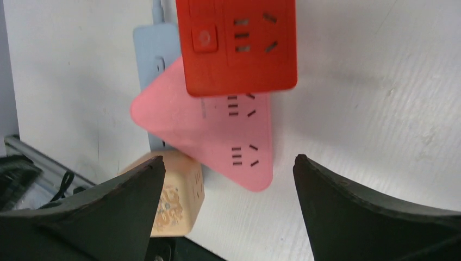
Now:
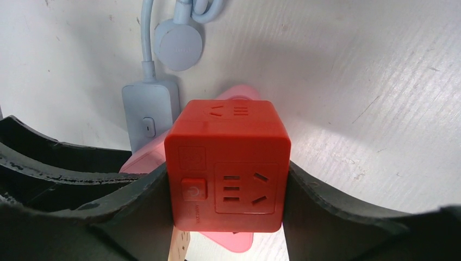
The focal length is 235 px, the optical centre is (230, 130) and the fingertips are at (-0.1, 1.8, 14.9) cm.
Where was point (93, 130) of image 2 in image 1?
[110, 115]
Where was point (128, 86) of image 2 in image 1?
[139, 29]
